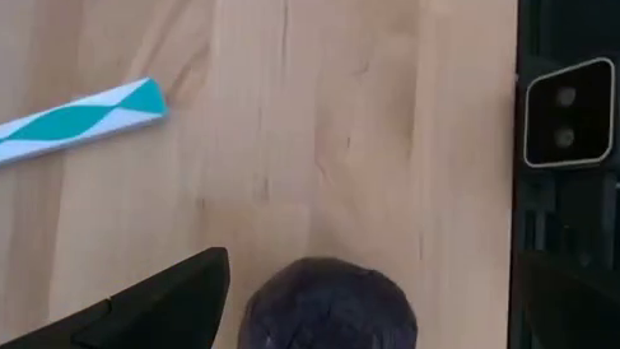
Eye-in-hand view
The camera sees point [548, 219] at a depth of 7.6 inches.
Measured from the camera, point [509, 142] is 7.9 inches away.
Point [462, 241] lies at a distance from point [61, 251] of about 6.5 inches.
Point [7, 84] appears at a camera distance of 5.9 inches.
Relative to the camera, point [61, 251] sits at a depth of 5.9 inches.
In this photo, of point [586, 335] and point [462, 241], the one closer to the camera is point [586, 335].
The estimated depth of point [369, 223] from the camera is 7.0 inches.
